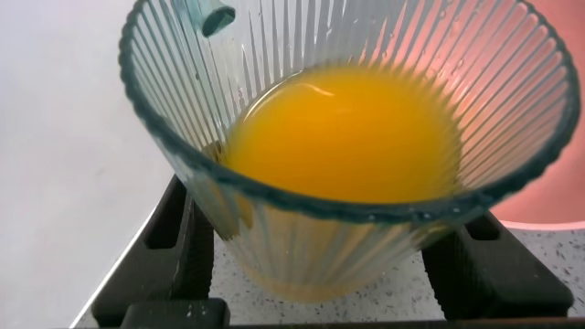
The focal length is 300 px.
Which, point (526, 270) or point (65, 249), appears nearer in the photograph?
point (526, 270)

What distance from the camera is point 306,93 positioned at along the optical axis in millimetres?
124

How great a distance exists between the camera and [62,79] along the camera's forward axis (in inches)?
8.91

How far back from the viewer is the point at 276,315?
23.1cm

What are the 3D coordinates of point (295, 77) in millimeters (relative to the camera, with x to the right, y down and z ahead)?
(4, -37, 128)

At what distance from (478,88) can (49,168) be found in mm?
303

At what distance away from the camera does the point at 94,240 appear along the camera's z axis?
300 mm

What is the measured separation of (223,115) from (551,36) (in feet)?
0.33

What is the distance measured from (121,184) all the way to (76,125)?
73mm

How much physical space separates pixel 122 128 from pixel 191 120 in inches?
8.62

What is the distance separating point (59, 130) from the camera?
0.24 metres

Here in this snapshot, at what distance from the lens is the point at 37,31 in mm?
205

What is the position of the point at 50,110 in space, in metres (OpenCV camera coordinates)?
(-0.185, -0.042, 0.229)

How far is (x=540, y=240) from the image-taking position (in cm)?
17.9

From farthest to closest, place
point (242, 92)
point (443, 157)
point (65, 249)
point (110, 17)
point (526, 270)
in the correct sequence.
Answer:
point (65, 249) > point (110, 17) > point (242, 92) > point (443, 157) > point (526, 270)

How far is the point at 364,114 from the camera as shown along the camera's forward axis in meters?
0.11

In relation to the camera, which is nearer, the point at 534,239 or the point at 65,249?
the point at 534,239

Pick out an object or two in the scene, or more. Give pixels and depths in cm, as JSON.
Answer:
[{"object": "bowl", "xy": [558, 197], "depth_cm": 16.2}]
